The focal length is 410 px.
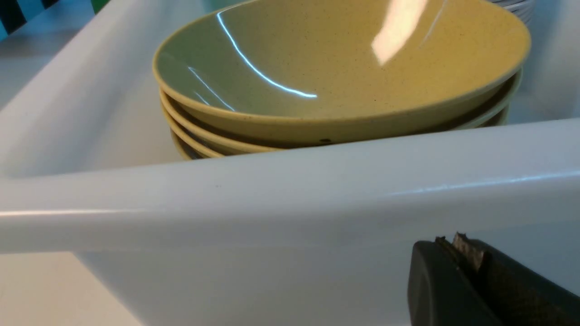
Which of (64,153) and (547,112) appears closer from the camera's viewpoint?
(64,153)

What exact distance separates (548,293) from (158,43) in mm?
328

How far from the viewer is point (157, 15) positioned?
1.177 feet

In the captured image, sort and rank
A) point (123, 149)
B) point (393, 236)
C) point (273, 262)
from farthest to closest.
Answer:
1. point (123, 149)
2. point (273, 262)
3. point (393, 236)

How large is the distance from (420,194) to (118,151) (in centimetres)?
18.9

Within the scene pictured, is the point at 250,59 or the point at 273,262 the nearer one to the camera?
the point at 273,262

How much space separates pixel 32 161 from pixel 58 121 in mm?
31

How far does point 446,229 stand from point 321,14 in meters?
0.27

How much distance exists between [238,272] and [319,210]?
67 millimetres

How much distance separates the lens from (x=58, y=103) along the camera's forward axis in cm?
19.8

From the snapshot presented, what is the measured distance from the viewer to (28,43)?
0.71 meters

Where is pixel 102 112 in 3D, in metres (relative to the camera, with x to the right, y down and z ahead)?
(-0.106, -0.031, 0.229)

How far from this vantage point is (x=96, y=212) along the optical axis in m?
0.11

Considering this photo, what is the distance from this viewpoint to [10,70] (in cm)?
62.5

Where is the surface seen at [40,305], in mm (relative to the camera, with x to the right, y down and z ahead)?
(-166, 91, 270)

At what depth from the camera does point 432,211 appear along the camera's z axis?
102mm

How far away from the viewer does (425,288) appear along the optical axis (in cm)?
9.9

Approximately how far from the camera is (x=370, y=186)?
0.10 m

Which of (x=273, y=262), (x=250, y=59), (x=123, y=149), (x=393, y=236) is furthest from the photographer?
(x=250, y=59)

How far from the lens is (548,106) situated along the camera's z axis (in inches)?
15.03

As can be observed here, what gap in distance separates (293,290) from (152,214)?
0.257 ft

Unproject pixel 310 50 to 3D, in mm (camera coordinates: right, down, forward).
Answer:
(15, -97, 336)

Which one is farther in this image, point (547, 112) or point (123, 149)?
point (547, 112)
